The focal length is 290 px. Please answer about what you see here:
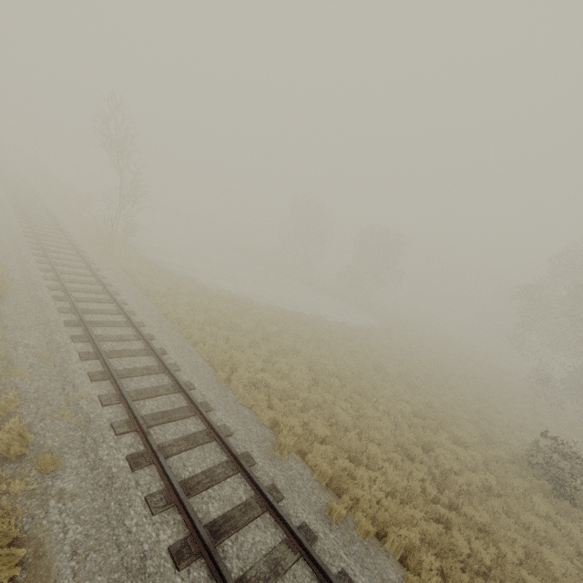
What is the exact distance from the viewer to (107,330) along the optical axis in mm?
10039

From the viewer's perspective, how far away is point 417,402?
51.1 feet

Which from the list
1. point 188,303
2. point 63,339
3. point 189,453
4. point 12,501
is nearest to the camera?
point 12,501

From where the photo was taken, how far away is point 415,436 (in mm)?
11844

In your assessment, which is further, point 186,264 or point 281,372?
point 186,264

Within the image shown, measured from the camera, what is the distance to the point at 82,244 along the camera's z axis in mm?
17906

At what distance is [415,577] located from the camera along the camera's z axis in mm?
5777

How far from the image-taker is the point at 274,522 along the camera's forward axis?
19.1 ft

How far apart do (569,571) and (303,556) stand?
27.0ft

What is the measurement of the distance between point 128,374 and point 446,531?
10003 millimetres

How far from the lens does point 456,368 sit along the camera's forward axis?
86.7 ft

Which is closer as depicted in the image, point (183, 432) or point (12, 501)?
point (12, 501)

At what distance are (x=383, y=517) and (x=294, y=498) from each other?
8.08 feet

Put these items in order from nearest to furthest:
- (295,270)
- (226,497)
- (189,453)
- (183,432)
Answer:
(226,497) < (189,453) < (183,432) < (295,270)

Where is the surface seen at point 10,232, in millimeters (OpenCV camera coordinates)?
(-14913, -3118, 15469)

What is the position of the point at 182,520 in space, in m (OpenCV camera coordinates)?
(-1.94, 4.09, 5.20)

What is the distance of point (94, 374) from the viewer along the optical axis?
7.70m

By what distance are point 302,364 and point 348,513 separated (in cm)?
696

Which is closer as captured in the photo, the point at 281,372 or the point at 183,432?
the point at 183,432

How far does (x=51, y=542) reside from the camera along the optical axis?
4406 mm

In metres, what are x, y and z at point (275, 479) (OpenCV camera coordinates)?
(-0.37, 4.40, 6.81)
